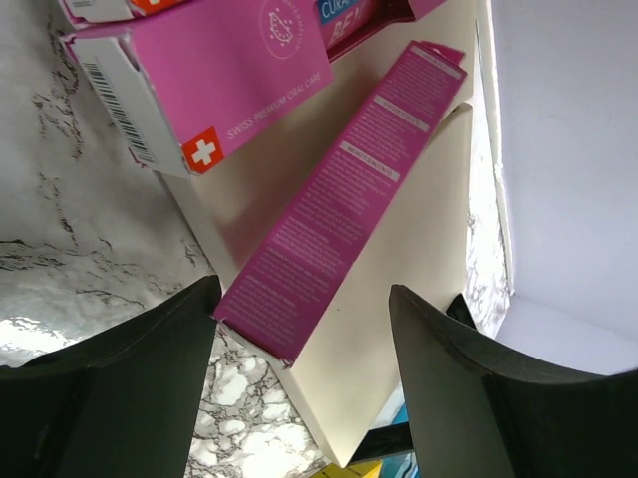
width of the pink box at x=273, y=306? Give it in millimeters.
32 mm
